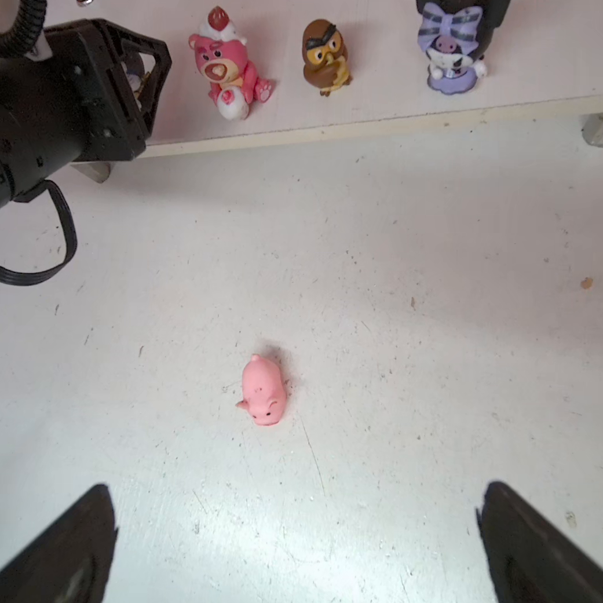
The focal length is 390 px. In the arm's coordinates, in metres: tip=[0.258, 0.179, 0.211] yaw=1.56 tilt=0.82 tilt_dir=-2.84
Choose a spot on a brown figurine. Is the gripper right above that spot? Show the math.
Brown figurine: at (324, 57)
Going straight down, the gripper lands at: (386, 447)
Gap right in the image ≈ -0.014 m
Gap up in the image ≈ 0.229 m
Image right, in the arm's axes = (cos(yaw), sin(yaw)) = (cos(1.56), sin(1.56)) = (0.011, 1.000)
Image up, in the arm's axes = (-sin(yaw), cos(yaw)) = (-1.000, 0.011)
Move = gap right × image right + gap up × image up = -0.014 × (0.011, 1.000) + 0.229 × (-1.000, 0.011) = (-0.229, -0.011) m
New position = tip + move = (0.258, 0.179) + (-0.229, -0.011) = (0.029, 0.168) m
Distance to move = √((-0.229)² + (-0.011)²) = 0.229 m
Lined up (within 0.02 m)? 0.229 ≥ 0.02, so no
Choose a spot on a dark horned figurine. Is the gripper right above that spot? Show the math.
Dark horned figurine: at (460, 33)
Going straight down, the gripper lands at: (386, 447)
Gap right in the image ≈ 0.064 m
Gap up in the image ≈ 0.198 m
Image right, in the arm's axes = (cos(yaw), sin(yaw)) = (cos(1.56), sin(1.56)) = (0.011, 1.000)
Image up, in the arm's axes = (-sin(yaw), cos(yaw)) = (-1.000, 0.011)
Move = gap right × image right + gap up × image up = 0.064 × (0.011, 1.000) + 0.198 × (-1.000, 0.011) = (-0.197, 0.066) m
New position = tip + move = (0.258, 0.179) + (-0.197, 0.066) = (0.061, 0.245) m
Distance to move = √((-0.197)² + 0.066²) = 0.208 m
Lined up (within 0.02 m)? 0.208 ≥ 0.02, so no
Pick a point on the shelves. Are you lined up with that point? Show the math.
Shelves: at (541, 74)
Going straight down, the gripper lands at: (386, 447)
Gap right in the image ≈ 0.114 m
Gap up in the image ≈ 0.205 m
Image right, in the arm's axes = (cos(yaw), sin(yaw)) = (cos(1.56), sin(1.56)) = (0.011, 1.000)
Image up, in the arm's axes = (-sin(yaw), cos(yaw)) = (-1.000, 0.011)
Move = gap right × image right + gap up × image up = 0.114 × (0.011, 1.000) + 0.205 × (-1.000, 0.011) = (-0.204, 0.116) m
New position = tip + move = (0.258, 0.179) + (-0.204, 0.116) = (0.054, 0.295) m
Distance to move = √((-0.204)² + 0.116²) = 0.235 m
Lined up (within 0.02 m)? 0.235 ≥ 0.02, so no
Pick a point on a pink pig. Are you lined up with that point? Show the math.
Pink pig: at (263, 393)
Going straight down, the gripper lands at: (386, 447)
Gap right in the image ≈ -0.085 m
Gap up in the image ≈ 0.035 m
Image right, in the arm's axes = (cos(yaw), sin(yaw)) = (cos(1.56), sin(1.56)) = (0.011, 1.000)
Image up, in the arm's axes = (-sin(yaw), cos(yaw)) = (-1.000, 0.011)
Move = gap right × image right + gap up × image up = -0.085 × (0.011, 1.000) + 0.035 × (-1.000, 0.011) = (-0.036, -0.085) m
New position = tip + move = (0.258, 0.179) + (-0.036, -0.085) = (0.222, 0.094) m
Distance to move = √((-0.036)² + (-0.085)²) = 0.092 m
Lined up (within 0.02 m)? 0.092 ≥ 0.02, so no
